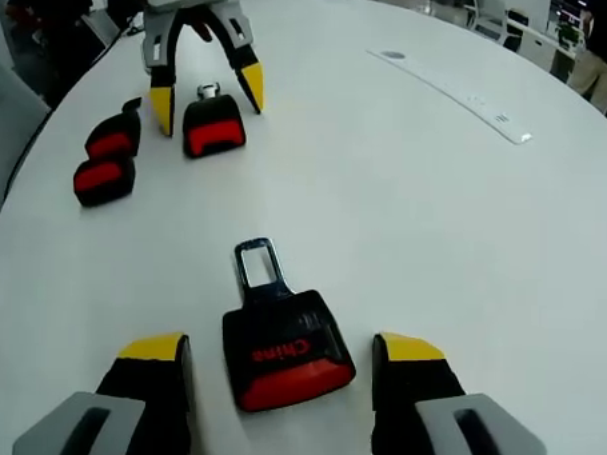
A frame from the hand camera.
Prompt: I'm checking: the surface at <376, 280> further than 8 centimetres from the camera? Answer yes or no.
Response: yes

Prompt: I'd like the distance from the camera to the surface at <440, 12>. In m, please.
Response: 3.401 metres

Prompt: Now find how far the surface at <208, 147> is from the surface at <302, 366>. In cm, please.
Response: 18.9 centimetres

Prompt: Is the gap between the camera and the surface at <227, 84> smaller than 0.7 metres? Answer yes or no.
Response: yes

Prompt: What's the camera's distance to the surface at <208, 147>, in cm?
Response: 21.9 centimetres

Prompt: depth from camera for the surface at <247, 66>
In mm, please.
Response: 236 millimetres

